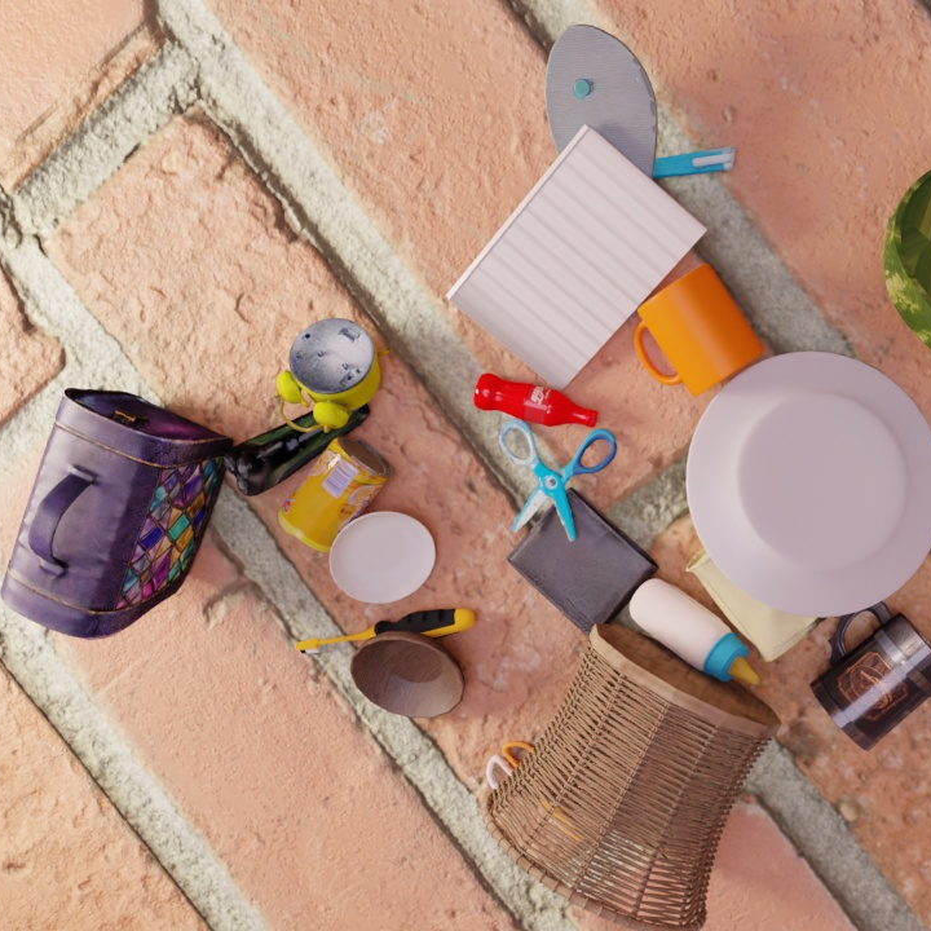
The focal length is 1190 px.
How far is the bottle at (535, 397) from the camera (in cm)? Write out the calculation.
Edge pixels: (474, 389), (598, 419)
Real size across the line of sight: about 12.2 cm
Apparent size = sqrt((598 - 474)^2 + (419 - 389)^2) = 128 px
Depth = focal length * real size / apparent size = 1190 * 12.2 / 128 = 113.4 cm
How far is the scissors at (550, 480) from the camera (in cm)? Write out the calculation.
Edge pixels: (516, 419), (516, 532)
Real size across the line of sight: about 11.0 cm
Apparent size = 532 - 419 = 113 px
Depth = focal length * real size / apparent size = 1190 * 11.0 / 113 = 115.8 cm
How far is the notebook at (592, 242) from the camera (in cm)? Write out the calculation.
Edge pixels: (647, 174), (503, 345)
Real size across the line of sight: about 20.6 cm
Apparent size = sqrt((647 - 503)^2 + (345 - 174)^2) = 224 px
Depth = focal length * real size / apparent size = 1190 * 20.6 / 224 = 109.4 cm
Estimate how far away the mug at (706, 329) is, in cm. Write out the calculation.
Edge pixels: (643, 368), (738, 307)
Real size across the line of sight: about 10.5 cm
Apparent size = sqrt((738 - 643)^2 + (368 - 307)^2) = 113 px
Depth = focal length * real size / apparent size = 1190 * 10.5 / 113 = 110.6 cm
